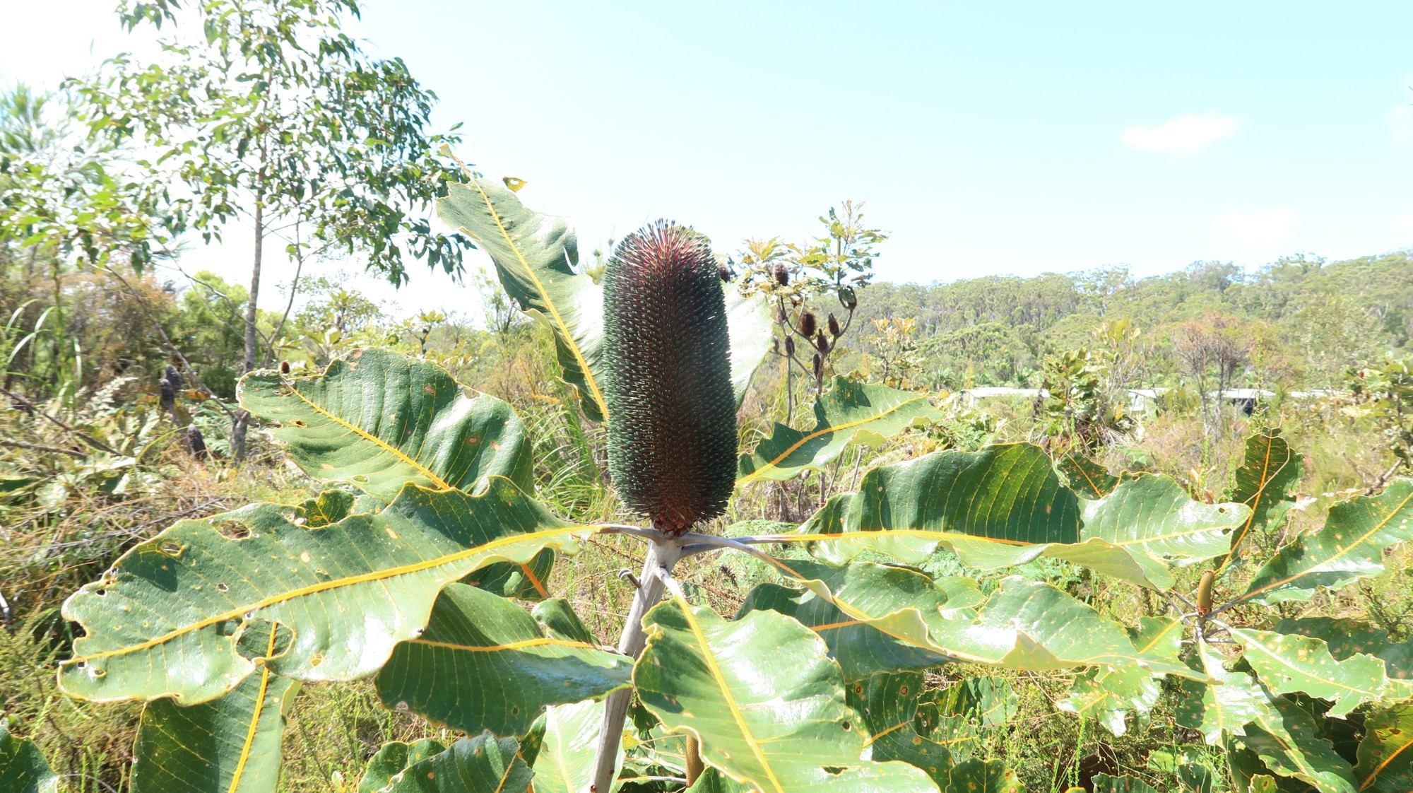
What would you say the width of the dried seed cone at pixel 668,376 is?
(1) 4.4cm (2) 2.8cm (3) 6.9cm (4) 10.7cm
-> (3)
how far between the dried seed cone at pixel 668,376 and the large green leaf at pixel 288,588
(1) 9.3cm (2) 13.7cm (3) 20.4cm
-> (3)
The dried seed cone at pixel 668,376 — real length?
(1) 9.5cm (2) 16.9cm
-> (2)
